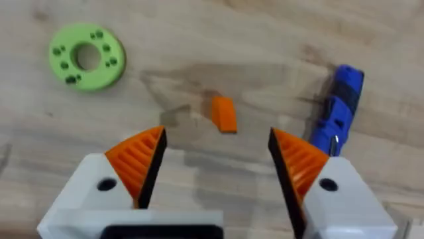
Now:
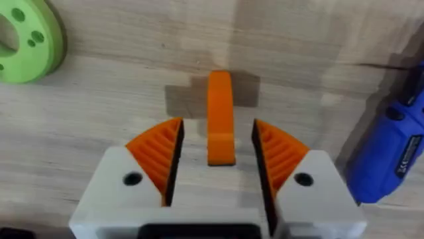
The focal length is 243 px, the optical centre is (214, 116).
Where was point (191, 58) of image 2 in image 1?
[201, 86]
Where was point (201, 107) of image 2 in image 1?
[204, 120]
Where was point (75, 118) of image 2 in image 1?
[112, 123]
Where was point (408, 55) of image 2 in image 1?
[322, 95]
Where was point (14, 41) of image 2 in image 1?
[90, 64]
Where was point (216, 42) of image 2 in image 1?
[217, 78]
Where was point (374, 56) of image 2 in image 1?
[305, 94]
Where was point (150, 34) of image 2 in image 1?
[179, 69]
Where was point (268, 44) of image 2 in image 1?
[247, 82]
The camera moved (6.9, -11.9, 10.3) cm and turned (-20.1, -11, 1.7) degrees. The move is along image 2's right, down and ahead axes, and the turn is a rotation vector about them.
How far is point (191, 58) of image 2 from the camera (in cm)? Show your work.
Match in image 1: (201, 86)
Lens distortion: small
With the camera's turn undone = (201, 86) rotated by (20.1, 11, -1.7) degrees = (247, -10)
Disparity in y = -10 − 58 = -68 px
Pixels from centre = -10 − 116 = -126 px
Depth = (focal length × move down − pixels from centre × move ahead) ÷ disparity = (243 × (-11.9) − (-126) × 10.3) ÷ (-68) = (-2891.7 − (-1297.8)) ÷ (-68) = -1593.9 ÷ (-68) = 23.4 cm
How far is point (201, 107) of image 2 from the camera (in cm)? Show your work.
Match in image 1: (204, 120)
Lens distortion: small
With the camera's turn undone = (204, 120) rotated by (20.1, 11, -1.7) degrees = (251, 30)
Disparity in y = 30 − 107 = -77 px
Pixels from centre = 30 − 116 = -86 px
Depth = (focal length × move down − pixels from centre × move ahead) ÷ disparity = (243 × (-11.9) − (-86) × 10.3) ÷ (-77) = (-2891.7 − (-885.8)) ÷ (-77) = -2005.9 ÷ (-77) = 26.1 cm
